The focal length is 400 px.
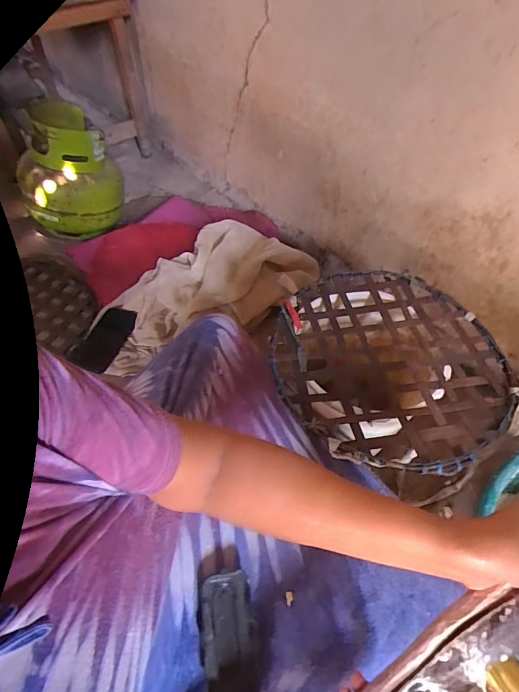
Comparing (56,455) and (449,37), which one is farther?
(449,37)

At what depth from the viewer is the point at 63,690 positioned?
0.251 metres

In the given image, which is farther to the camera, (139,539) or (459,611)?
(139,539)

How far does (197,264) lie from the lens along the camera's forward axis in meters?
1.003

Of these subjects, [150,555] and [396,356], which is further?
[396,356]

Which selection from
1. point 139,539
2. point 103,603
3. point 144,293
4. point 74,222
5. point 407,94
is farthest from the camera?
point 74,222

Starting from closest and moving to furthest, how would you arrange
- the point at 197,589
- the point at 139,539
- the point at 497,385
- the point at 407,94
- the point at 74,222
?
the point at 139,539 < the point at 197,589 < the point at 497,385 < the point at 407,94 < the point at 74,222

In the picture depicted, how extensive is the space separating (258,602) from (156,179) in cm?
146.4

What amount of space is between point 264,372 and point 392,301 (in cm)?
24.7

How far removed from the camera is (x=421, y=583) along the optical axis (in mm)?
440

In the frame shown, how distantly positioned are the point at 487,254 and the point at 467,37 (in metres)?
0.338

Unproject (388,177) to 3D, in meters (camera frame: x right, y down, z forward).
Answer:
(0.260, -0.340, 0.800)

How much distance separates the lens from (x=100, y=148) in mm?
1072

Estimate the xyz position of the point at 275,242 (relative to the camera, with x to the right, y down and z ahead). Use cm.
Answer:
(4.1, -26.7, 102.4)

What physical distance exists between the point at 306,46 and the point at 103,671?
1.060 m

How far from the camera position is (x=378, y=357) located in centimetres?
59.5

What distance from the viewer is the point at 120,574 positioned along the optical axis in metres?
0.329

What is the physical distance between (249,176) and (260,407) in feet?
2.800

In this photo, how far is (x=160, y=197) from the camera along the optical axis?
1.385 metres

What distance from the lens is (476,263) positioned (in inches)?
29.64

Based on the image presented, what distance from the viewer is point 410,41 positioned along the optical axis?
0.637m

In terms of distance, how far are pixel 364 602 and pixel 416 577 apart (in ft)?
0.221

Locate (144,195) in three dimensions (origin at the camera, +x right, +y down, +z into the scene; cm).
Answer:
(-40.8, -53.2, 140.1)
